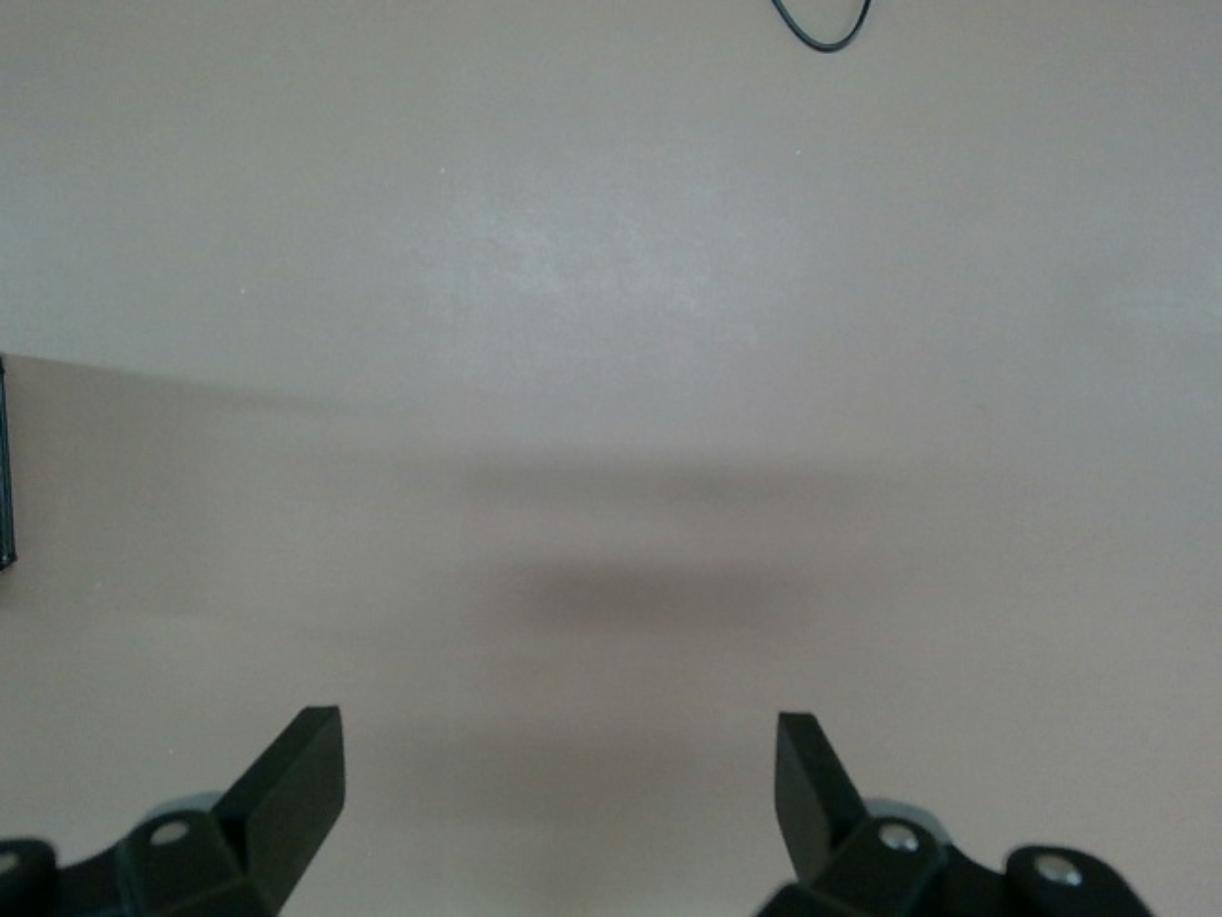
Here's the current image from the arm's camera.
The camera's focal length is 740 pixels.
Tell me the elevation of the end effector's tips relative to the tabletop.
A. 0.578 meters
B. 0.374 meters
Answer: B
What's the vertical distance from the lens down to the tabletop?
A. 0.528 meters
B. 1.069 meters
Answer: A
